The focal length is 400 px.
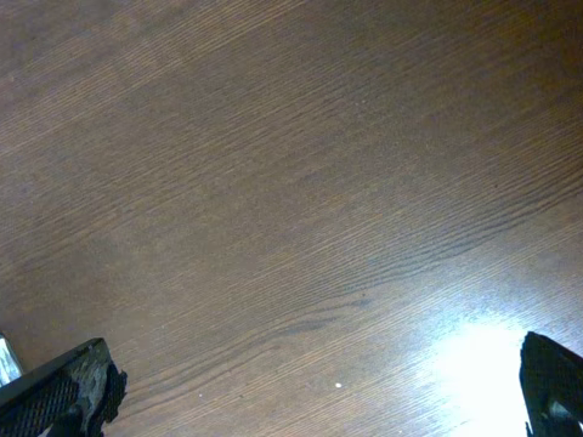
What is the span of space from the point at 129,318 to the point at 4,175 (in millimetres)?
176

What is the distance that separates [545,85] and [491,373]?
0.918 ft

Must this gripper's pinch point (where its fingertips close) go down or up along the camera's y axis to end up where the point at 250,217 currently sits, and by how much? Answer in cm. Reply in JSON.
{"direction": "up", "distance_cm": 3.5}

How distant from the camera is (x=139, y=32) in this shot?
0.362m

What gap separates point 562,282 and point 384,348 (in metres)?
0.184

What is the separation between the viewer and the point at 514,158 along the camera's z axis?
36.5cm

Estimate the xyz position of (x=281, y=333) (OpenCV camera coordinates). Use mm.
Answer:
(-10, 109, 374)

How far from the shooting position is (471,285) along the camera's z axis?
0.371 m

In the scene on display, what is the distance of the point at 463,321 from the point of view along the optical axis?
373 mm

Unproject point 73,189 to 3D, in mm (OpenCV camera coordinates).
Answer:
(-202, -26, 368)

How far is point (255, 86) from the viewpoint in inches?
14.29

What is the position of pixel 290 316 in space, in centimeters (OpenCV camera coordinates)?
(0.0, 9.2, 37.3)

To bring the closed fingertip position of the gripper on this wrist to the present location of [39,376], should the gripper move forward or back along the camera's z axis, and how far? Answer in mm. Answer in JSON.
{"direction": "back", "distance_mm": 20}

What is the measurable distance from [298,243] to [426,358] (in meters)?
0.167

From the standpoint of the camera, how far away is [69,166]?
0.367 metres

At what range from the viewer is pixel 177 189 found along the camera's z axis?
0.368m

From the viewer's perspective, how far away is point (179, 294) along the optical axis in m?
0.372

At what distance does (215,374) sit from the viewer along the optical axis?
37.6cm

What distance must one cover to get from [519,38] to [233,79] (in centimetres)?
26.9

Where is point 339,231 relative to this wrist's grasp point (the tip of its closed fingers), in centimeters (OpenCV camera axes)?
(4.3, -2.3, 27.4)

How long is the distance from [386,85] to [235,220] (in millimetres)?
188

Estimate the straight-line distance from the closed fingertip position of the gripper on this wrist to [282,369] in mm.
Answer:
302
